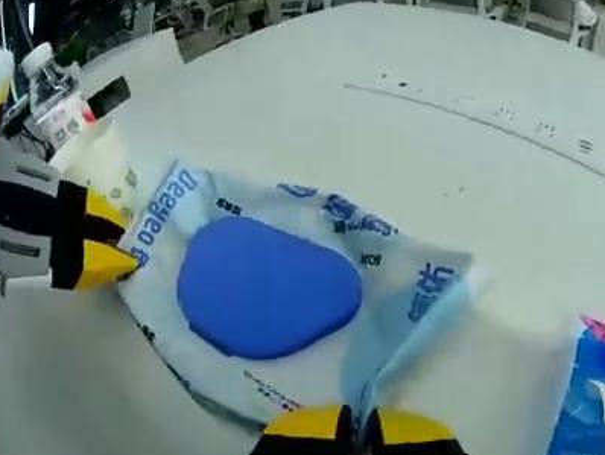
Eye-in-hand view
point (430, 12) further than 110 centimetres from cam
no
Tell me which of point (459, 63) and point (385, 340) sits nearer to the lens.
point (385, 340)
What's the range from the camera to point (365, 407) in centimeters?
11 centimetres
In terms of depth, which comes first from the camera: point (412, 437) or point (218, 130)?
point (412, 437)
Straight-line distance, point (412, 437) to point (377, 381) in centimeters?
5 centimetres
Report the point-to-point distance between point (430, 12) and point (385, 340). Measure in centimeters.
86 centimetres
Say how far point (218, 130) is from point (459, 63). Measure in centimeters.
32 centimetres
